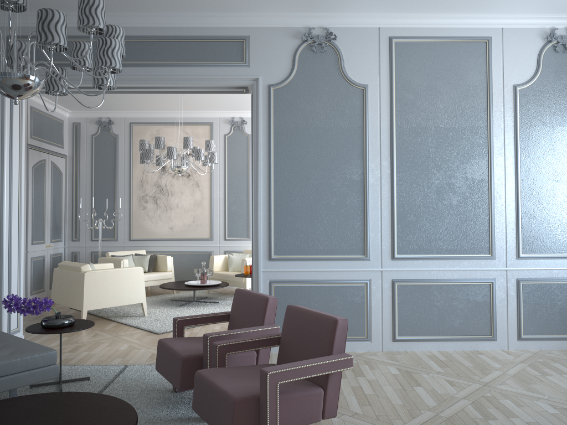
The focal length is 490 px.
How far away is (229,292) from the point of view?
7.19m

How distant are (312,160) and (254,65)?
0.92 meters

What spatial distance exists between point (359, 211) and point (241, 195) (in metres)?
3.85

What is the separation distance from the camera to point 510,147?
4.05 meters

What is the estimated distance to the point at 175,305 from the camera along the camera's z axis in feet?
19.9

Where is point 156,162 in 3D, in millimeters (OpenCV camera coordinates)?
(-1685, -553, 6537)

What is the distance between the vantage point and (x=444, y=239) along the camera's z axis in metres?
4.02

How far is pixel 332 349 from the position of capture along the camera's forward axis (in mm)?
2229

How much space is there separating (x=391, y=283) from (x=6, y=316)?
3144 mm

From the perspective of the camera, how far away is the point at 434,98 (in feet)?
13.3

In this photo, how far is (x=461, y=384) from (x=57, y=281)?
14.0ft

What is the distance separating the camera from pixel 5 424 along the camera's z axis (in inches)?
80.2

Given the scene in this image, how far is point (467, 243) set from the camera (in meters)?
4.02

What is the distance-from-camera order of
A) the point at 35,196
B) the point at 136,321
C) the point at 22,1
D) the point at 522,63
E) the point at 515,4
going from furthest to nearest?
the point at 35,196
the point at 136,321
the point at 522,63
the point at 515,4
the point at 22,1

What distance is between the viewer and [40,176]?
22.1ft

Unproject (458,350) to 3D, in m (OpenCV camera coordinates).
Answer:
(1.42, 1.19, 4.00)

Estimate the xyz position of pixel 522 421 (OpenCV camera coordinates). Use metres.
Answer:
(1.27, 1.16, 2.60)

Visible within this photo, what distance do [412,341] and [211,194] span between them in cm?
441

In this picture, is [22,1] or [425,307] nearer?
[22,1]

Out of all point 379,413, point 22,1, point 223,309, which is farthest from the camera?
point 223,309

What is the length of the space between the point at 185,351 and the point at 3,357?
939 mm

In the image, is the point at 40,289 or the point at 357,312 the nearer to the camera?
the point at 357,312

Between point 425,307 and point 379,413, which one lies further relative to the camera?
point 425,307
